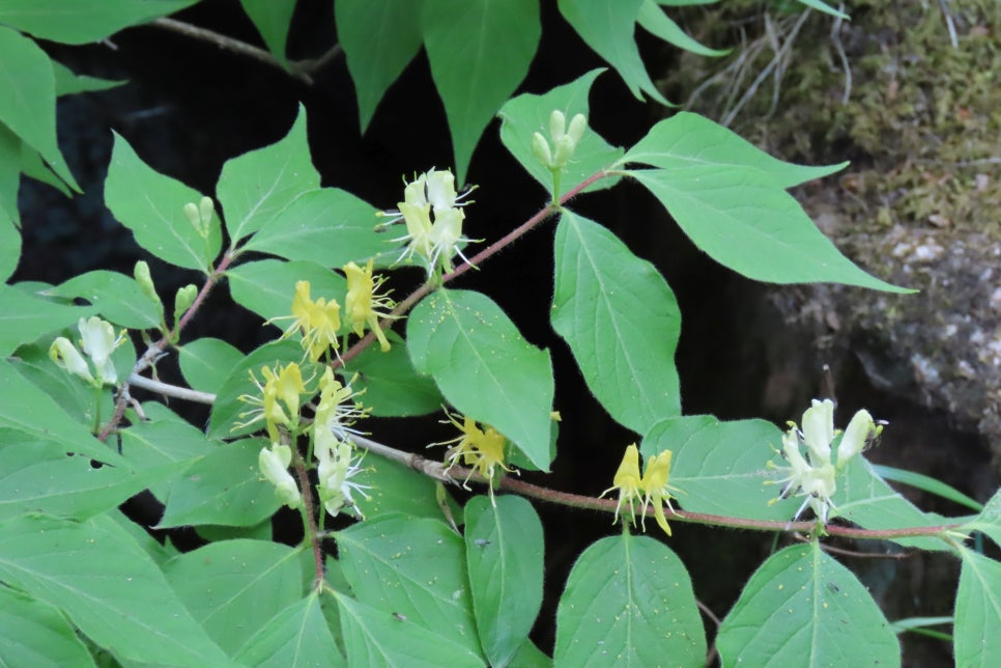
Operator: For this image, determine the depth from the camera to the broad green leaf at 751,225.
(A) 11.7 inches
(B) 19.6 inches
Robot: A
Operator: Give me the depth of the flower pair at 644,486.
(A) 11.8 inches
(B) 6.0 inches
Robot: A
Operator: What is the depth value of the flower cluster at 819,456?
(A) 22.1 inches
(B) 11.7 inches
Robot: B
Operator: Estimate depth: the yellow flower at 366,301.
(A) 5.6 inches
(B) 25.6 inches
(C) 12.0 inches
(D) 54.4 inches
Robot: C
